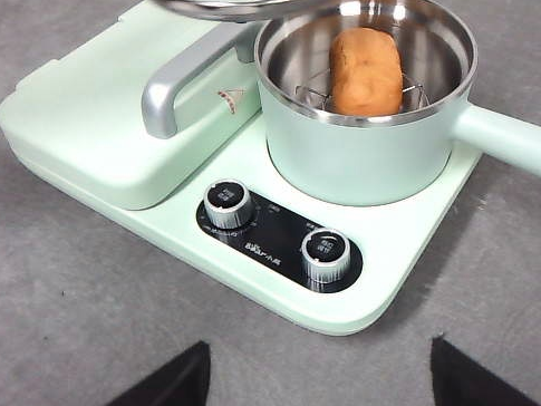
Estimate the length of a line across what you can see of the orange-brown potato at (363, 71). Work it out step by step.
Actual span ~ 5.2 cm
Opposite edges: (330, 71), (402, 71)
Span in the image = 402 - 330 = 72 px
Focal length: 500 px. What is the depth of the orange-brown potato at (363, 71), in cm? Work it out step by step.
Distance from the camera = focal length * actual span / span in the image = 500 * 5.2 / 72 = 36.1 cm
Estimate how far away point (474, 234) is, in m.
0.430
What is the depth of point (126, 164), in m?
0.366
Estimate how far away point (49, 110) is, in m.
0.400
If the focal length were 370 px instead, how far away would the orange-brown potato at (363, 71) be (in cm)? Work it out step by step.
Distance from the camera = focal length * actual span / span in the image = 370 * 5.2 / 72 = 26.7 cm
